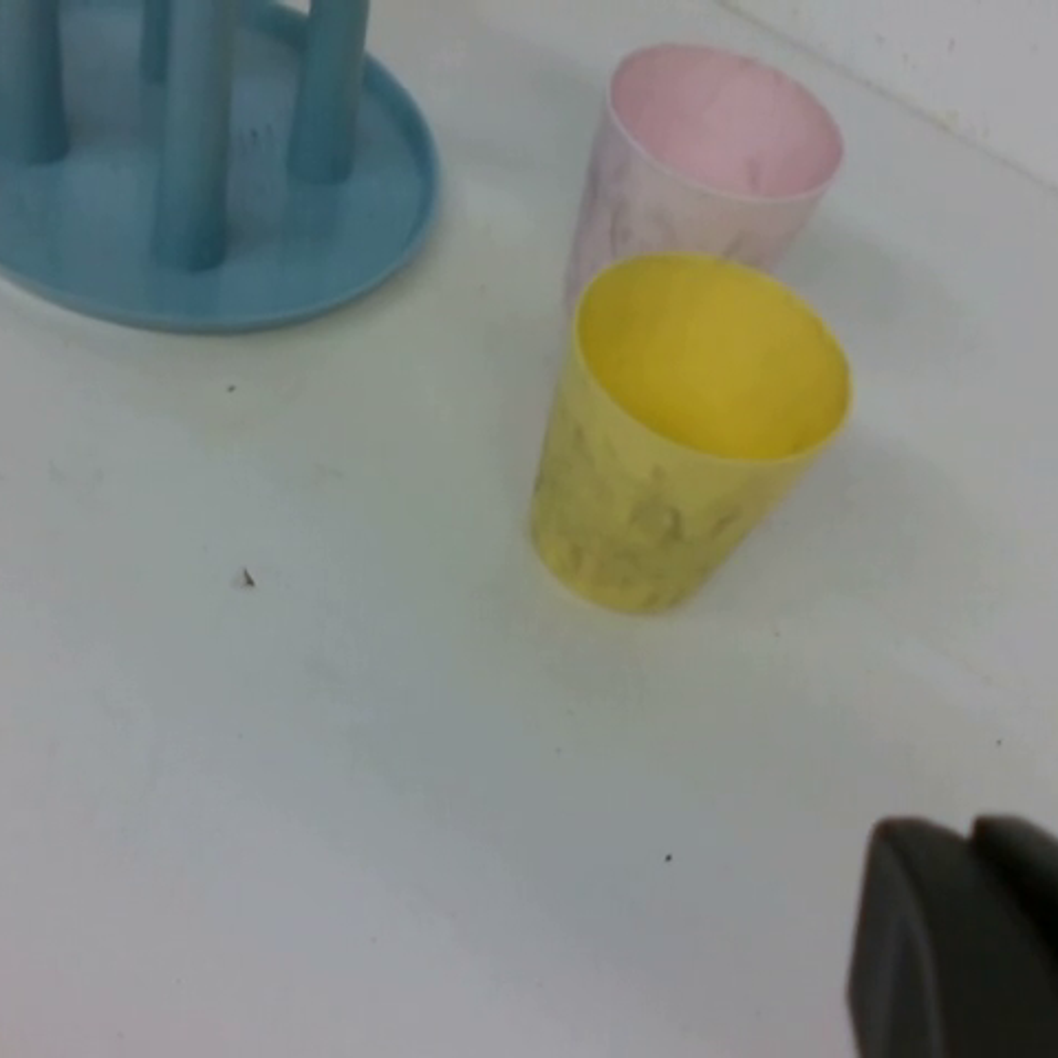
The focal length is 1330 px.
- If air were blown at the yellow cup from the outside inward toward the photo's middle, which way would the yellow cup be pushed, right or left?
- Left
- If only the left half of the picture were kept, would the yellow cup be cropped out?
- Yes
